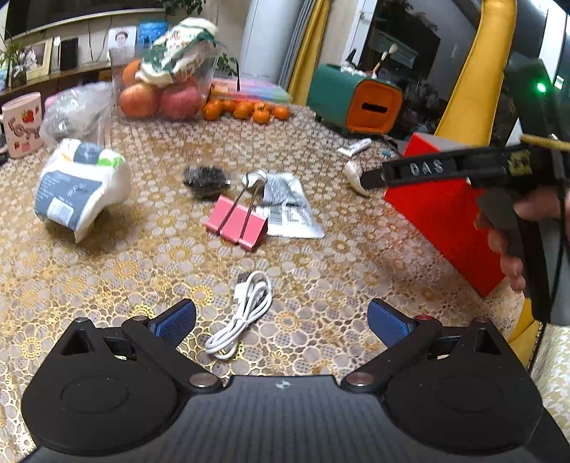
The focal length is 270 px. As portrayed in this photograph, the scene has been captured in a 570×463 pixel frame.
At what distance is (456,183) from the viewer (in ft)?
0.864

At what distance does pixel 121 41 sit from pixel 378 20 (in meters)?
1.614

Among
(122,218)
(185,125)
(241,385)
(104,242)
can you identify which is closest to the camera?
(241,385)

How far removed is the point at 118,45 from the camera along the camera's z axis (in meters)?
1.123

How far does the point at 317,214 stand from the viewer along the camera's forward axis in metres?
0.299

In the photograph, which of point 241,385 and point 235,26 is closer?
point 241,385

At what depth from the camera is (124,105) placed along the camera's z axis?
0.382 meters

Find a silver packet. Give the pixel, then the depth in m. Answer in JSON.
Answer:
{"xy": [289, 206], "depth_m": 0.271}

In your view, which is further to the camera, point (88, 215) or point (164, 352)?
point (88, 215)

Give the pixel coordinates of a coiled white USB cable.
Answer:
(242, 313)

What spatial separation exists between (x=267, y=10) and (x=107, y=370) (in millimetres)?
1792

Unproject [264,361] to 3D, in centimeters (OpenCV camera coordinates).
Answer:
(-1.2, 8.2, 16.3)

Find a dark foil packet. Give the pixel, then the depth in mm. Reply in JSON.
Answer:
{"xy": [205, 180], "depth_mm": 260}

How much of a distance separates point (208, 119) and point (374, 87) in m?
0.347

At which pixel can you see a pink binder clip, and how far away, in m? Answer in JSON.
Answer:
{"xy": [236, 223], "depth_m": 0.234}

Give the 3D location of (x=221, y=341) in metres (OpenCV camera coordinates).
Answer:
(-0.039, 0.066, 0.160)

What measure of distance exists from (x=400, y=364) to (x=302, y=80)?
1.713 meters

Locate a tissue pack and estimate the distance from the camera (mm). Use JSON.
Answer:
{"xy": [82, 185], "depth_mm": 177}

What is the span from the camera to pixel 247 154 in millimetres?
377

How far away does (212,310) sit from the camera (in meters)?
0.183

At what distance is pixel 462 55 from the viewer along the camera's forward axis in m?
1.716

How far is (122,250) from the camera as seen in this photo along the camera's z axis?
0.202 meters
